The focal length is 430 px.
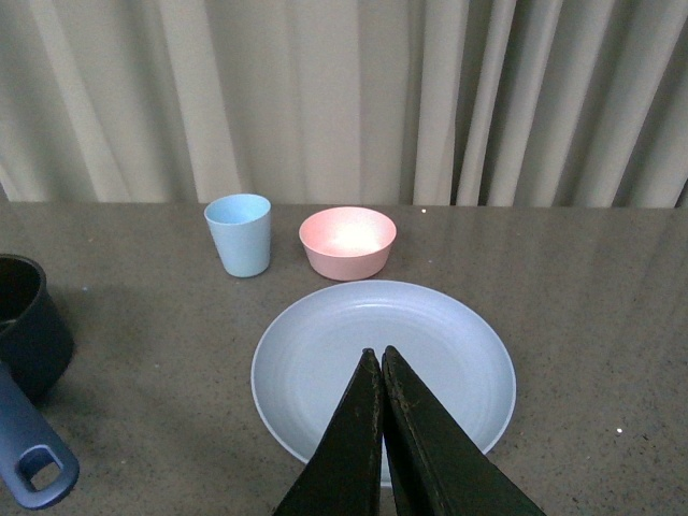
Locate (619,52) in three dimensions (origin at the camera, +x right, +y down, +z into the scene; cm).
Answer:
(37.4, -28.7, 57.5)

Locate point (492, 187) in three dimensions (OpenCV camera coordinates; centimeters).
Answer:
(23.3, -11.9, 67.0)

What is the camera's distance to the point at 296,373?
1.284 ft

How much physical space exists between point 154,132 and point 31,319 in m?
0.39

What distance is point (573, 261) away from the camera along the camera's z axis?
556mm

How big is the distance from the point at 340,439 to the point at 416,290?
0.39 metres

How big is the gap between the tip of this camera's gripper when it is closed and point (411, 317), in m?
0.35

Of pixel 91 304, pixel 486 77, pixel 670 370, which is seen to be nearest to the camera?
pixel 670 370

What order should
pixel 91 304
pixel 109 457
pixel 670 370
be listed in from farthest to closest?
pixel 91 304
pixel 670 370
pixel 109 457

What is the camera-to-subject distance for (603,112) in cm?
62.1

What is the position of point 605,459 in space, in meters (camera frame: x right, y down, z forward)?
(0.201, 0.151, 0.326)

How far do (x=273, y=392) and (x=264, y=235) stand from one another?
0.20m

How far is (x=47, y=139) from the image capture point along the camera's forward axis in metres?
0.69

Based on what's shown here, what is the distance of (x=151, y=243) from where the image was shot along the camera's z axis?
600 mm

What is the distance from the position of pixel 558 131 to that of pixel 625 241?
0.599 ft

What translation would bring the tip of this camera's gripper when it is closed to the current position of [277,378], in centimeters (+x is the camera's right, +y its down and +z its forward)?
(-6.7, 8.0, 27.9)

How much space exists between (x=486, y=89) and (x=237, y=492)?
1.800ft

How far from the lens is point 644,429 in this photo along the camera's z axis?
349 mm

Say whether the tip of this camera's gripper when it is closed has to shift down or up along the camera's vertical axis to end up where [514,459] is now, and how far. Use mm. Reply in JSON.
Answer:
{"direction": "down", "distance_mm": 129}

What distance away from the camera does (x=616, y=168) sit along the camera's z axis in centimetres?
63.4

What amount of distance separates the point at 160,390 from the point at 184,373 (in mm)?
25

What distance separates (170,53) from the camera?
56.0 cm

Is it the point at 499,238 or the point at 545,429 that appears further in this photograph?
the point at 499,238

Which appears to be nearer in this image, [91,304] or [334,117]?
[91,304]

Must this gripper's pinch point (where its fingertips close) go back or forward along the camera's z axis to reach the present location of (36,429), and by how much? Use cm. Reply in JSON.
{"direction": "forward", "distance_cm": 14.6}

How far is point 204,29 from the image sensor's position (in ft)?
1.75
